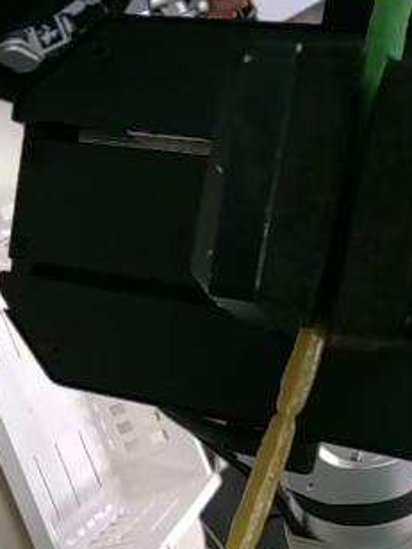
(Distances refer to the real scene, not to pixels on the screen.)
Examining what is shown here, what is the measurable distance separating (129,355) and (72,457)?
686mm

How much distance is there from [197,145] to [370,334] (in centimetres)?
4.9

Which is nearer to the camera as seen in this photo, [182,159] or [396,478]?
[182,159]

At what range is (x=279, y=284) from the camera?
8.7cm

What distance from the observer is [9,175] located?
92.8 centimetres

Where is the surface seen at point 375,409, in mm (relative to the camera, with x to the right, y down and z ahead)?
(27, 22, 115)

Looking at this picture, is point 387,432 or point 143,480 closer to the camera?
point 387,432

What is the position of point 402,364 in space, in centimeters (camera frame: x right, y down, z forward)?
(3.1, 1.5, 11.4)

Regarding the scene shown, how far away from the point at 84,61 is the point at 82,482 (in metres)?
0.706

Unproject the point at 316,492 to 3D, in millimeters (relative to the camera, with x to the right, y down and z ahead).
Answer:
(48, 95, 303)

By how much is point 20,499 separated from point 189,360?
56.4 cm

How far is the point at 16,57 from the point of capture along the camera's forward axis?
225.8cm

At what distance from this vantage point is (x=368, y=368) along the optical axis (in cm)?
11.5

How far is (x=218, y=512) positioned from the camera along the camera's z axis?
3.146 meters

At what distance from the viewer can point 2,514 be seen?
2.072 ft

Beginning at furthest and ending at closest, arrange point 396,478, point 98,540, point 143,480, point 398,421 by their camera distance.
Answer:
point 143,480
point 98,540
point 396,478
point 398,421

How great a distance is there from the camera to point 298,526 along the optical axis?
320mm

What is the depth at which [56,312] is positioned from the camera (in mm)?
123

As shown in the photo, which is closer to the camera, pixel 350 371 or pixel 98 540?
pixel 350 371

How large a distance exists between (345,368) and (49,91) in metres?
0.068

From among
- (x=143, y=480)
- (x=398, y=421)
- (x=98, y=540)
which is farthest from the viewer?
(x=143, y=480)

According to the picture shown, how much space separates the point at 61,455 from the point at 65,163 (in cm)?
67.0

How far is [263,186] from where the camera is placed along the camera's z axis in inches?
3.45
